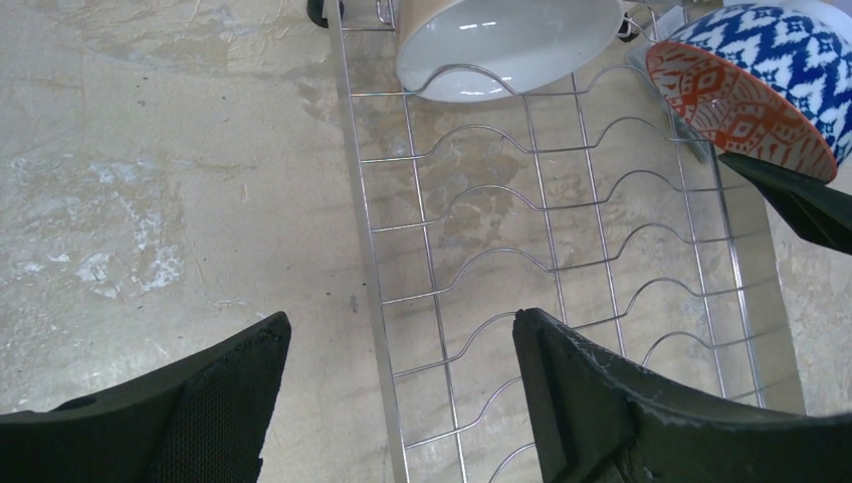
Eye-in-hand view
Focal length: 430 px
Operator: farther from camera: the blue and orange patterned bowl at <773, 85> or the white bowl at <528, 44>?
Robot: white bowl
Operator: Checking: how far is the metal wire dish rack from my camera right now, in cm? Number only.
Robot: 34.0
